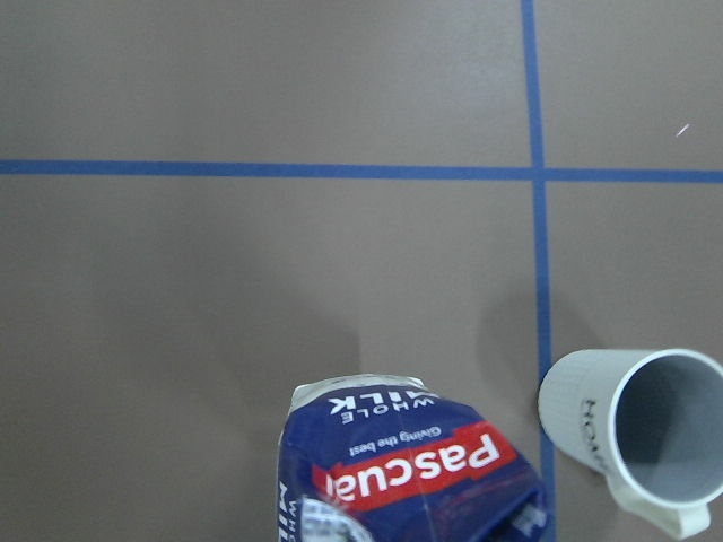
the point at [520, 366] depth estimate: 379mm.
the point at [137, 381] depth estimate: 353mm.
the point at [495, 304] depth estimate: 381mm.
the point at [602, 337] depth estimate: 387mm.
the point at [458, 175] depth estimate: 388mm.
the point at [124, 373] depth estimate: 353mm.
